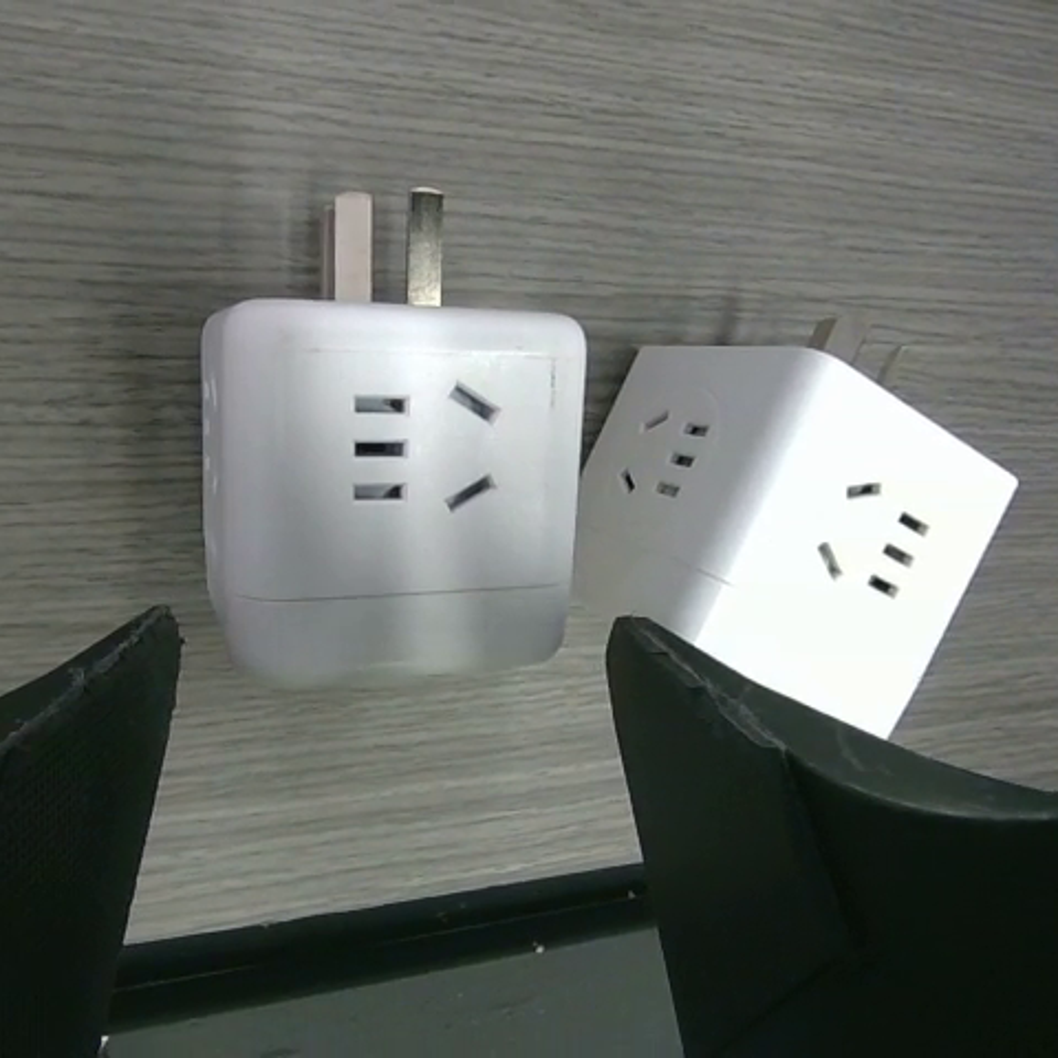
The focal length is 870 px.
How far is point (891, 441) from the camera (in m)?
0.15
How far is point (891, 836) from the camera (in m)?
0.07
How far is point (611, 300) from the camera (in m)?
0.19
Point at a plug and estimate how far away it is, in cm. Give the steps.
Location: (391, 446)
Opposite edges: (203, 439), (577, 434)
Apparent span = √((577 - 203)² + (439 - 434)²) = 374 px
Real span ≈ 5.7 cm
Distance = focal length · real span / apparent span = 870 · 5.7 / 374 = 13.3 cm
